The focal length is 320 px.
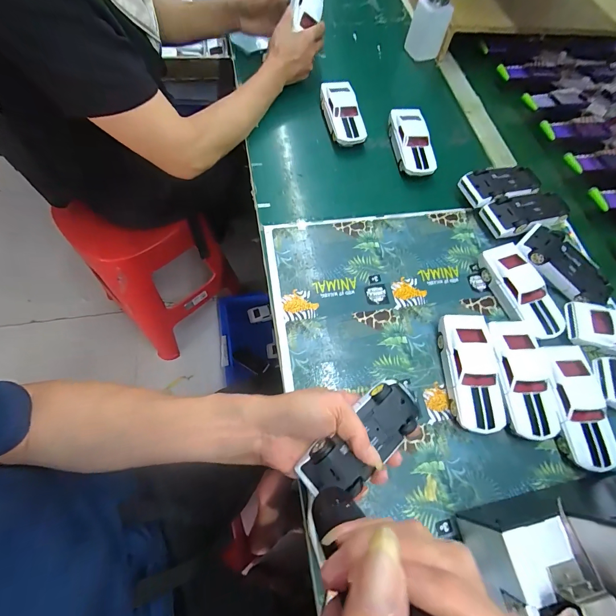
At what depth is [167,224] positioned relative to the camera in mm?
745

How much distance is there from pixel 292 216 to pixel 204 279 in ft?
1.871

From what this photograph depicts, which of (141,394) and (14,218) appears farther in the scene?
(14,218)

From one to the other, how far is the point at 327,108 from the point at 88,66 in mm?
328

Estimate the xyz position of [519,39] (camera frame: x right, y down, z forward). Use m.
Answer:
(0.406, -0.515, 0.620)

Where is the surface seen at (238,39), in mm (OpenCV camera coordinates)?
(-132, -511, 615)

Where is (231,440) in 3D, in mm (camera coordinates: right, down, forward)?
(-68, 118, 287)

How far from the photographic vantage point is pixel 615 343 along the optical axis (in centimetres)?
37.9

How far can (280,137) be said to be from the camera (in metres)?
0.527

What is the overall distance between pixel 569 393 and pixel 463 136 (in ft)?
1.516

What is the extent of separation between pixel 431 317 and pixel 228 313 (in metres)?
0.860

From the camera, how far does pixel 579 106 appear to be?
570 millimetres

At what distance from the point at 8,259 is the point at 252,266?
95.4cm

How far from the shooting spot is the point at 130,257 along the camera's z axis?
719 millimetres

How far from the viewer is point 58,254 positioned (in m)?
1.258

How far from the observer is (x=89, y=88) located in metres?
0.382

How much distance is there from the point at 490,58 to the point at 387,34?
0.206m

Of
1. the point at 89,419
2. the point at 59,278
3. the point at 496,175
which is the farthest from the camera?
the point at 59,278

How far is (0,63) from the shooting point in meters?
0.385

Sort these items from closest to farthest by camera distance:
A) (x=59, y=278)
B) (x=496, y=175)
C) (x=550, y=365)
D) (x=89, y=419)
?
(x=89, y=419)
(x=550, y=365)
(x=496, y=175)
(x=59, y=278)

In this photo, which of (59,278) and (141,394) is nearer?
(141,394)

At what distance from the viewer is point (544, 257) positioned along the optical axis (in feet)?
1.361
